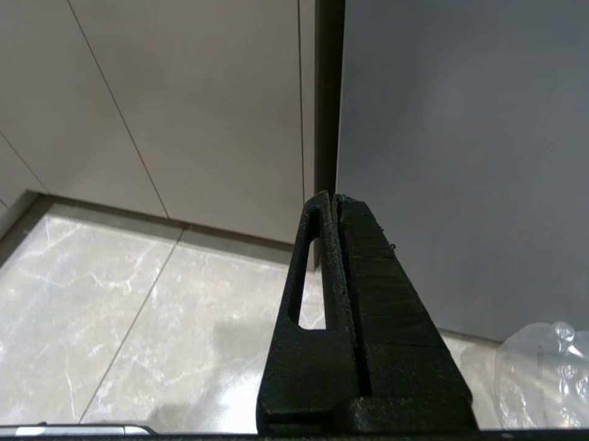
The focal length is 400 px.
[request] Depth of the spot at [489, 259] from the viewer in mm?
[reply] About 581 mm
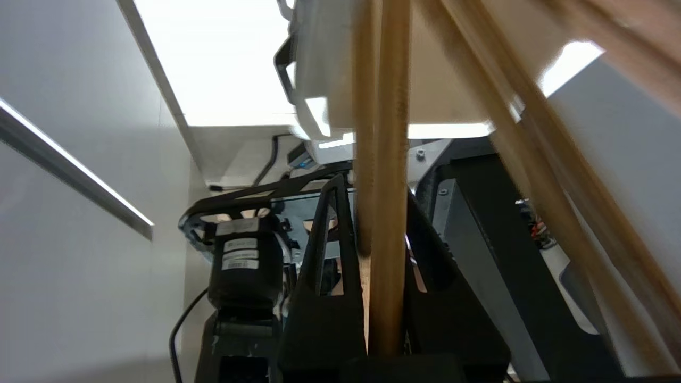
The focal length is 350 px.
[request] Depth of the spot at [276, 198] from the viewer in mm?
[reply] About 393 mm
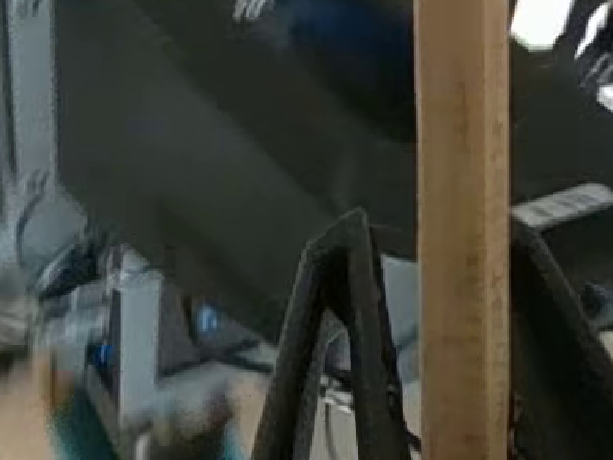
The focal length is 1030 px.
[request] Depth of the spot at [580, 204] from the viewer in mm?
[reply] About 322 mm
